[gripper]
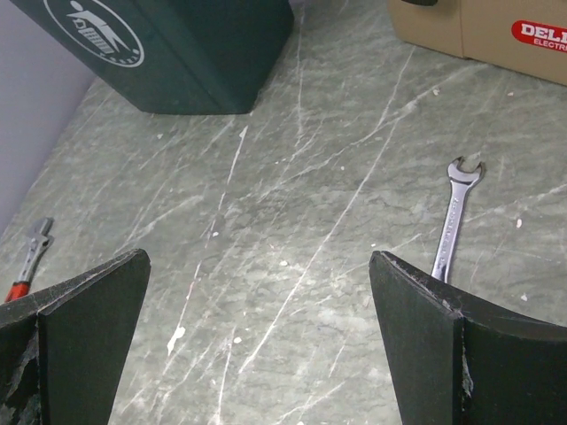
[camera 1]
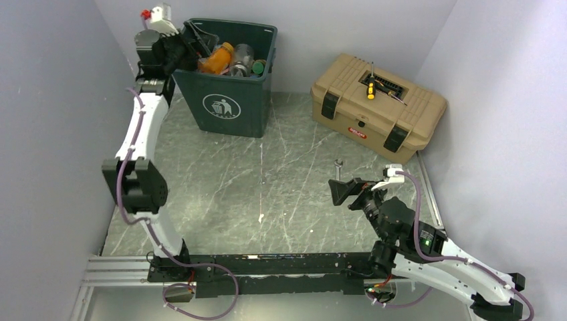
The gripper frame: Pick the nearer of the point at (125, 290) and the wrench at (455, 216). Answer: The point at (125, 290)
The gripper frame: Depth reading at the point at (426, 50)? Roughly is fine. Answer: Around 490 millimeters
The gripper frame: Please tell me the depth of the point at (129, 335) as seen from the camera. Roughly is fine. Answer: Around 128 millimeters
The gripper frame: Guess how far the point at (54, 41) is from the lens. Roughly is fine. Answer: Around 828 millimeters
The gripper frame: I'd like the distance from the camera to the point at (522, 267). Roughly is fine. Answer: Around 325 millimeters
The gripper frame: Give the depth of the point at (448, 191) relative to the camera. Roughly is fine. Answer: Around 385 millimeters
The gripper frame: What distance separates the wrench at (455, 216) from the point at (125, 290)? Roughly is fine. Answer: Around 324 millimeters
